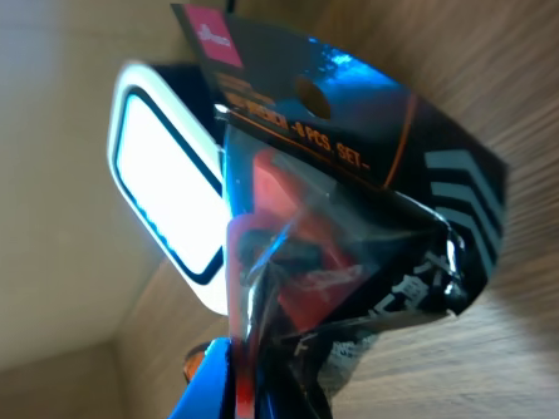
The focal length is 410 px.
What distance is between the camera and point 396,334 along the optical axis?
0.186 m

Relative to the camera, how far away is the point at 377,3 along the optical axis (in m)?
0.171

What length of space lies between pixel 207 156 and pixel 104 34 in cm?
9.0

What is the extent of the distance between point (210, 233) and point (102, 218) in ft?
0.726

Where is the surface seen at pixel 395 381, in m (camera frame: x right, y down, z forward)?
(0.052, 0.079, 0.190)

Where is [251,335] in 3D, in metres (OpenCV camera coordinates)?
(-0.006, 0.025, 0.081)

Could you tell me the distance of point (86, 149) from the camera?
0.257 metres

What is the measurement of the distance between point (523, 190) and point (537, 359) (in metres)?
0.055

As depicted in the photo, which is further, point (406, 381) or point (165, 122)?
point (406, 381)

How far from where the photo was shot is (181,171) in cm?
16.9

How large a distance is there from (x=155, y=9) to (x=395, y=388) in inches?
8.20

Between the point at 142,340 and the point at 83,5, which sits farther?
the point at 142,340

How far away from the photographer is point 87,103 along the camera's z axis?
22.1cm

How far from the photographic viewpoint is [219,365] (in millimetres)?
76

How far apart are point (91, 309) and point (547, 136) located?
2.066 feet

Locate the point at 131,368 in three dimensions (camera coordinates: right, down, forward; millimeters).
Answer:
(-259, 277, 691)

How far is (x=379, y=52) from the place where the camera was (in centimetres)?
17.3

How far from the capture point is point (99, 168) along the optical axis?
11.11 inches

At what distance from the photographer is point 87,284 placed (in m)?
0.497

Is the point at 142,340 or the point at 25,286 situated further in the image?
the point at 142,340

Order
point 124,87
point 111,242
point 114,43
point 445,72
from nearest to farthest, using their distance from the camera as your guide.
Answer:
point 445,72, point 124,87, point 114,43, point 111,242

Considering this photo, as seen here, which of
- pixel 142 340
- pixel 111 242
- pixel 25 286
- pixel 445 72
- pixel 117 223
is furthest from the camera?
pixel 142 340

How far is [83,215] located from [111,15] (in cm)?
20.3
